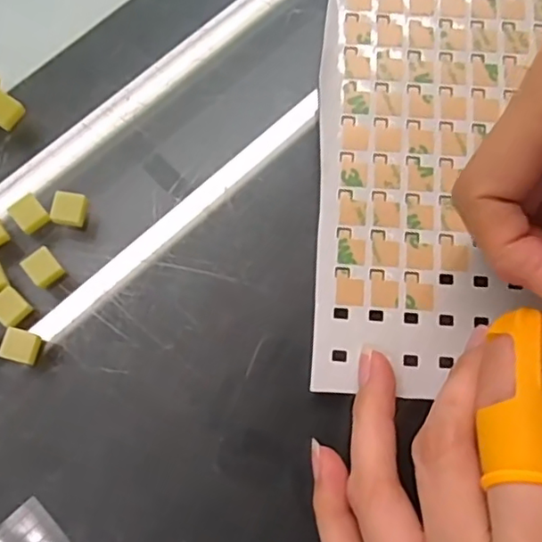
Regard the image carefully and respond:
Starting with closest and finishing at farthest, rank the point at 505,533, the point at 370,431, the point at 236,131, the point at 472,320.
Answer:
the point at 505,533, the point at 370,431, the point at 472,320, the point at 236,131

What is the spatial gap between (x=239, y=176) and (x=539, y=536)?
758 millimetres

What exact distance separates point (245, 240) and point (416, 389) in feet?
2.267

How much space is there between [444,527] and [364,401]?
0.147ft

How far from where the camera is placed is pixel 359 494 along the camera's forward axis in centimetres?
16.3

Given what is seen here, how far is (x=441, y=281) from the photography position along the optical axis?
0.205 m

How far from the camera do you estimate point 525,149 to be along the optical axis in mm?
160

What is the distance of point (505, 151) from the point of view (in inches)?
6.39

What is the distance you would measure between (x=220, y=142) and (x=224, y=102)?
0.214 feet

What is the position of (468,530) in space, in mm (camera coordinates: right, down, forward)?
(50, 65, 144)

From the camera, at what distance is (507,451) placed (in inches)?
5.66

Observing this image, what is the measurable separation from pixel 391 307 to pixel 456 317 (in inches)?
0.88

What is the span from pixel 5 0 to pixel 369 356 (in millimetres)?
1101

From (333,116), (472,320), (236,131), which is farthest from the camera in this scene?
(236,131)

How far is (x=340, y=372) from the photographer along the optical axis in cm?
19.4

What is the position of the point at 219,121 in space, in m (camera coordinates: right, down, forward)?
(-0.088, -0.254, 1.028)

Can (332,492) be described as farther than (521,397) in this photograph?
Yes

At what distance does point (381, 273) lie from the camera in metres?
0.205

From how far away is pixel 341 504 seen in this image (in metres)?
0.172

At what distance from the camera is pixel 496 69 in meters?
0.229

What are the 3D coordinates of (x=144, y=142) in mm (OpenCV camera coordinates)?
(-212, -214, 1000)

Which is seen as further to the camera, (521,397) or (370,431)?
(370,431)

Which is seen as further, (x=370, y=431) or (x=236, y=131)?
(x=236, y=131)
